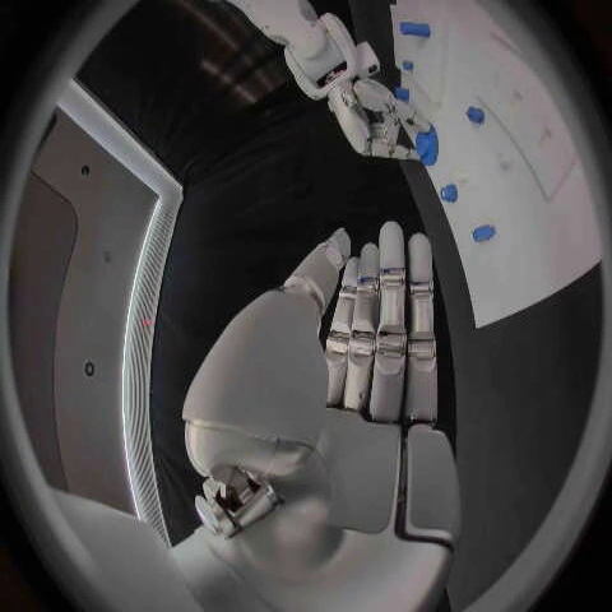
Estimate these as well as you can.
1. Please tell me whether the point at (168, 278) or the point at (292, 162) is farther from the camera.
point at (168, 278)
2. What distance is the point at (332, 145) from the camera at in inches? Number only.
32.0
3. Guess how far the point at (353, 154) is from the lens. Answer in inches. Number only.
29.0
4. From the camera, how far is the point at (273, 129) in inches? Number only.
42.8
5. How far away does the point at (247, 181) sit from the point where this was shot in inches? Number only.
38.9
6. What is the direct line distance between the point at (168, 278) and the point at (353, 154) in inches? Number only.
55.4
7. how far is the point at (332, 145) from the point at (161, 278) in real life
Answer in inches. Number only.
56.9
